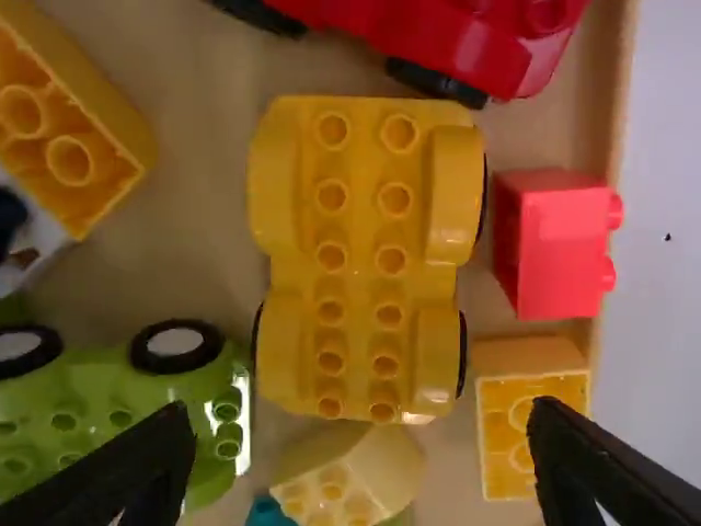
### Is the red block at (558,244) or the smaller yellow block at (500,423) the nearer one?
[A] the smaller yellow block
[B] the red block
B

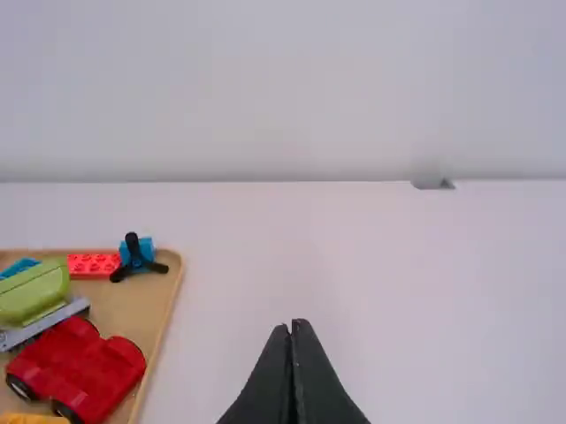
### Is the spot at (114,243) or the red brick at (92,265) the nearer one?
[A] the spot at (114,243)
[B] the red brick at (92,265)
B

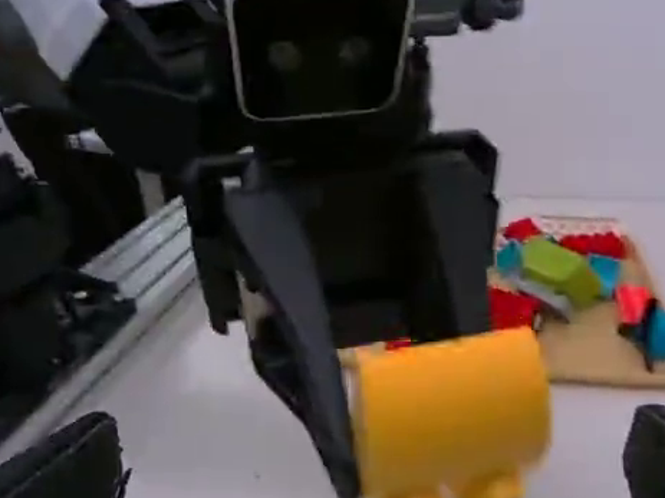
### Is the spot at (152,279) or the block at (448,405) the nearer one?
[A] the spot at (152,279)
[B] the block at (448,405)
B

